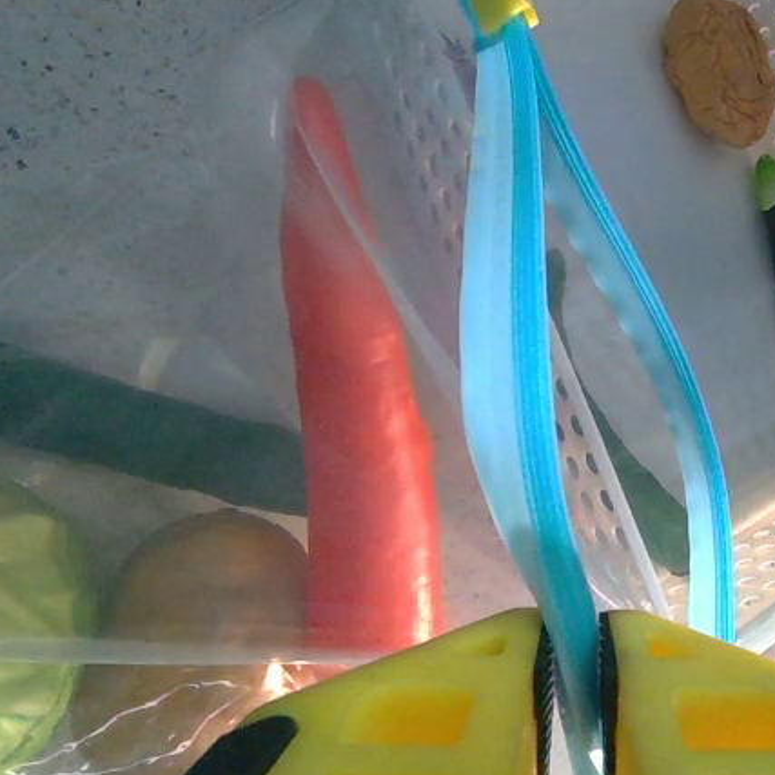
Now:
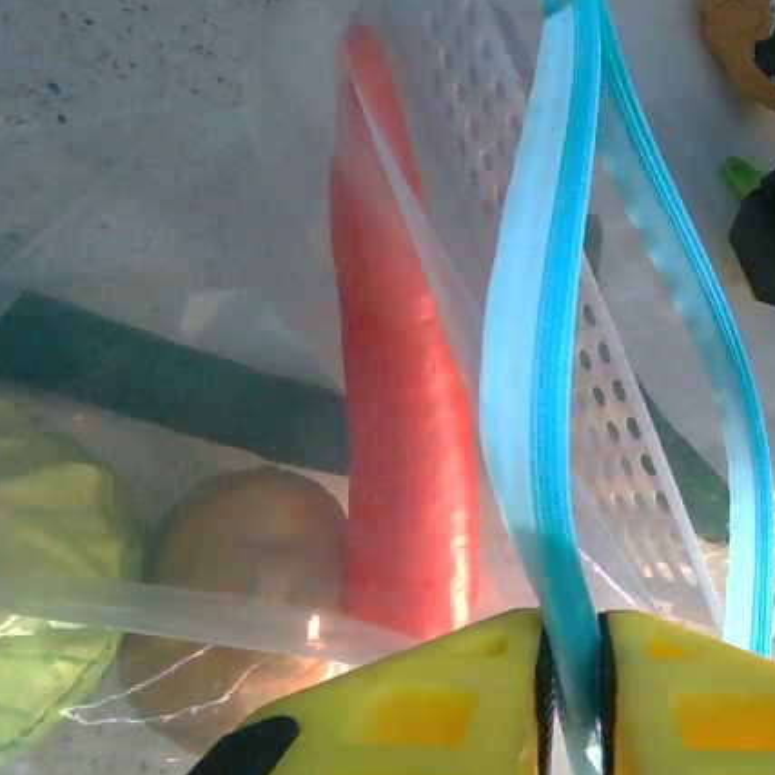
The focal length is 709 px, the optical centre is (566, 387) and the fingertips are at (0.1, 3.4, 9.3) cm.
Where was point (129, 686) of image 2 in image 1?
[82, 738]
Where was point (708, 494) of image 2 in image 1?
[670, 525]
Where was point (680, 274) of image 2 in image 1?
[625, 297]
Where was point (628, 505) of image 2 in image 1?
[592, 542]
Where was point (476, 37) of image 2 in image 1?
[433, 79]
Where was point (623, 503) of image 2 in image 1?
[587, 540]
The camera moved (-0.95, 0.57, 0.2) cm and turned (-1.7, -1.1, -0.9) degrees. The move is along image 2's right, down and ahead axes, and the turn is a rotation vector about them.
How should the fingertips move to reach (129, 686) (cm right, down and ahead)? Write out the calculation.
In image 1: (82, 738)
Lens distortion: small
With the camera's turn undone = (82, 738) rotated by (1.7, 1.1, 0.9) degrees = (103, 701)
Parallax in x = 103 - 129 = -26 px
Pixels from centre = 103 - 566 = -463 px
Depth = (focal length · move right - pixels from centre · move ahead) / parallax = (709 · (-0.95) - (-463) · 0.2) / (-26) = (-673.55 - (-92.6)) / (-26) = -580.95 / (-26) = 22.3 cm
Right of the camera ≈ -13.9 cm
Down from the camera ≈ 9.6 cm
Offset = (right, down, depth) - fingertips = (-13.9, 9.6, 22.3) - (0.1, 3.4, 9.3) = (-14.0, 6.2, 13.0) cm
Between the fingers? no
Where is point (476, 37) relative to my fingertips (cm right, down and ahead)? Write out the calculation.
In image 1: (433, 79)
Lens distortion: small
With the camera's turn undone = (433, 79) rotated by (1.7, 1.1, 0.9) degrees = (450, 53)
Parallax in x = 450 - 476 = -26 px
Pixels from centre = 450 - 566 = -116 px
Depth = (focal length · move right - pixels from centre · move ahead) / parallax = (709 · (-0.95) - (-116) · 0.2) / (-26) = (-673.55 - (-23.2)) / (-26) = -650.35 / (-26) = 25.0 cm
Right of the camera ≈ -3.2 cm
Down from the camera ≈ -12.5 cm
Offset = (right, down, depth) - fingertips = (-3.2, -12.5, 25.0) - (0.1, 3.4, 9.3) = (-3.3, -15.9, 15.7) cm
Between the fingers? no
